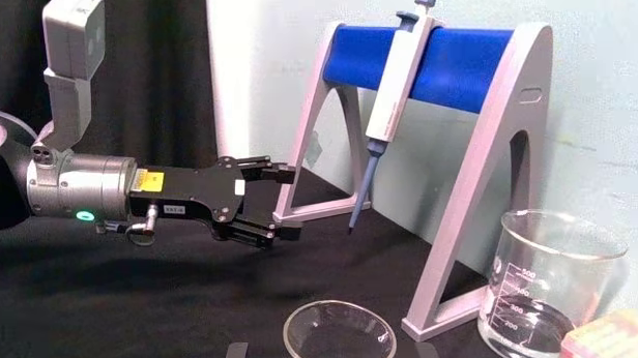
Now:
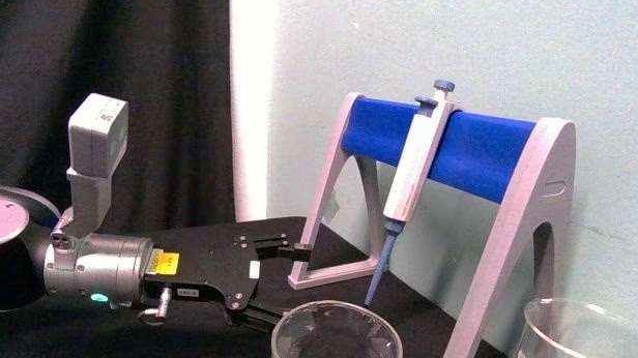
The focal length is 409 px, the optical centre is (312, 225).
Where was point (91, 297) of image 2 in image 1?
[77, 215]
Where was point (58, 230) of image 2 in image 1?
[38, 142]
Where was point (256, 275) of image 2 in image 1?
[241, 192]
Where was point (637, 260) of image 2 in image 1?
[607, 168]
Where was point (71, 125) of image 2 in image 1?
[46, 18]
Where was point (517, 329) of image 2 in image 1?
[492, 248]
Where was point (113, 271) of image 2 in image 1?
[98, 187]
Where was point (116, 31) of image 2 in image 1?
out of view
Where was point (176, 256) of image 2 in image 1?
[161, 175]
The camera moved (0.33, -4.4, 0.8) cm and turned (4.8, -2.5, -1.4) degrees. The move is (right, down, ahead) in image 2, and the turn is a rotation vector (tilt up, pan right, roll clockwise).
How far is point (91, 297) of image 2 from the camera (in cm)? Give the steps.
Same point in image 1: (77, 215)
Lens distortion: small
Corrected for the turn = (77, 215) rotated by (-4.8, 2.5, 1.4) degrees = (100, 244)
Shift in y = 244 - 297 = -53 px
Pixels from centre = 244 - 225 = 19 px
Depth = (focal length * move down - pixels from centre * move ahead) / shift = (409 * (-4.4) - 19 * 0.8) / (-53) = (-1799.6 - 15.2) / (-53) = -1814.8 / (-53) = 34.2 cm
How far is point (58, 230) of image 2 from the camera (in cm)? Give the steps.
Same point in image 1: (38, 142)
Lens distortion: small
Corrected for the turn = (38, 142) rotated by (-4.8, 2.5, 1.4) degrees = (68, 173)
Shift in y = 173 - 230 = -57 px
Pixels from centre = 173 - 225 = -52 px
Depth = (focal length * move down - pixels from centre * move ahead) / shift = (409 * (-4.4) - (-52) * 0.8) / (-57) = (-1799.6 - (-41.6)) / (-57) = -1758 / (-57) = 30.8 cm
